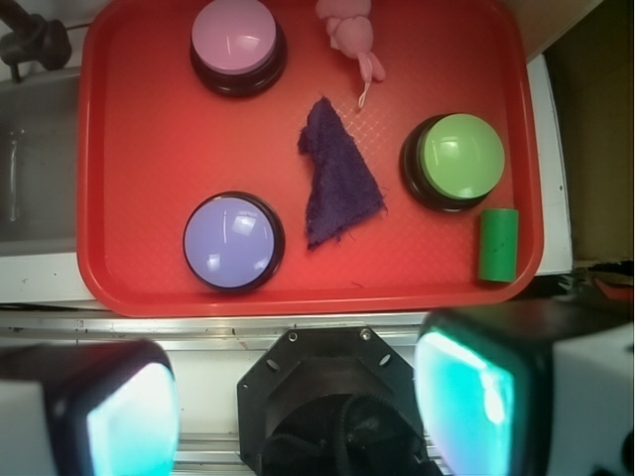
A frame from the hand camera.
Give the pixel coordinates of a pink plush toy. Not visible? Then just say 'absent'.

350,31

Locate the dark purple-blue terry rag with one point. Not visible? Then just say 'absent'.

338,179

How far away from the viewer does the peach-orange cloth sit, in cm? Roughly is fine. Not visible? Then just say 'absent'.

absent

Find a purple button. Give the pixel, then the depth in cm. Not visible? Then just say 'absent'.

233,242, 26 centimeters

Tell me the distance from the viewpoint to the spot at pixel 76,98. Measure in cm. Roughly is fine.

29

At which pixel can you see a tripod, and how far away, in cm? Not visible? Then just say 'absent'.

absent

Locate a green-topped button and estimate the distance from the camera (cm). Not visible? Then just say 'absent'.

458,160, 26 centimeters

